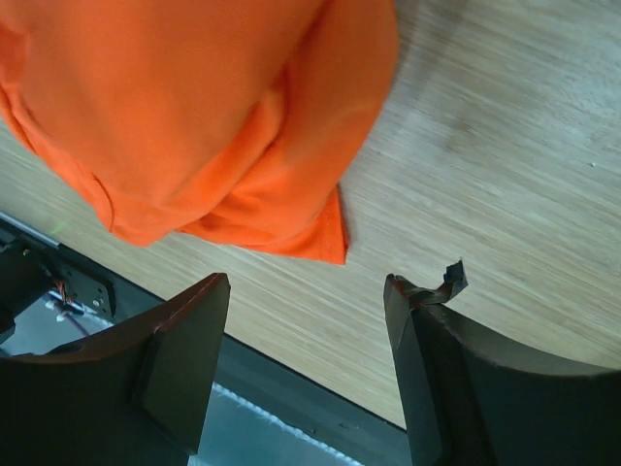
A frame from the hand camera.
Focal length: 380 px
<question>For the surface at (50, 139) and the surface at (193, 103), whose distance to the camera is larger?</question>
<answer>Of the two, the surface at (50, 139) and the surface at (193, 103), the farther is the surface at (50, 139).</answer>
<question>10 in — is the surface at (122, 168) closer than that to the camera? Answer yes or no.</question>
<answer>yes</answer>
<question>what is distance of the surface at (313, 160) to the camera
Use inches.</question>
<answer>Relative to the camera, the surface at (313, 160) sits at a depth of 6.9 in.</answer>
